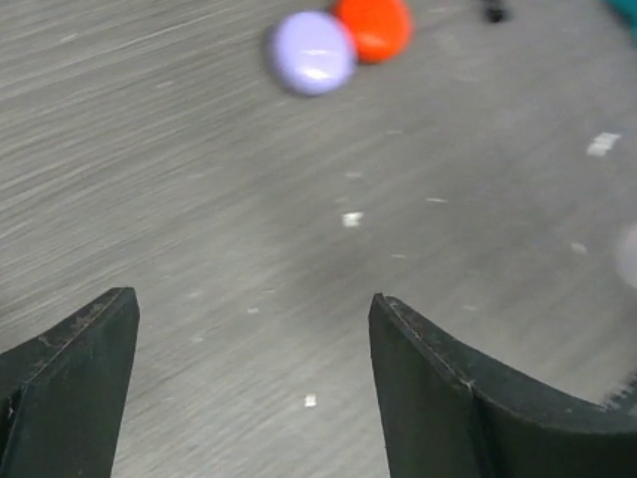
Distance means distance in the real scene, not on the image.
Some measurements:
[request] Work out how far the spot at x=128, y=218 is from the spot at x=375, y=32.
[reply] 185 millimeters
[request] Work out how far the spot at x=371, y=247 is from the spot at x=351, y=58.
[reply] 112 millimeters
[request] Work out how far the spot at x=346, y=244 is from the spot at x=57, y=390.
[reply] 262 millimeters
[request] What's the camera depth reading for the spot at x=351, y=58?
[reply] 345 millimeters
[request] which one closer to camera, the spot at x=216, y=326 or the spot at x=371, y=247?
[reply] the spot at x=216, y=326
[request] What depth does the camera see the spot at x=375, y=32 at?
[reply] 355 millimeters
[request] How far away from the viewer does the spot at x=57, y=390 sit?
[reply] 88 millimeters
